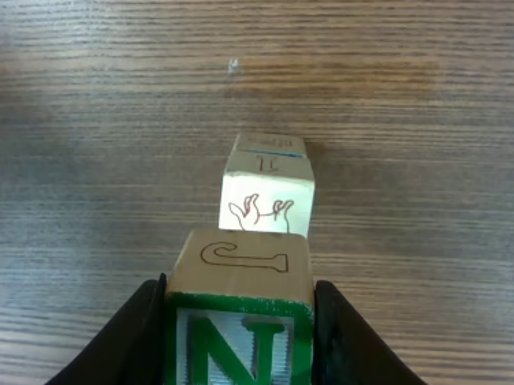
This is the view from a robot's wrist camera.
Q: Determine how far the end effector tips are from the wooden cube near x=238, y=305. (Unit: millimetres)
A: approx 9 mm
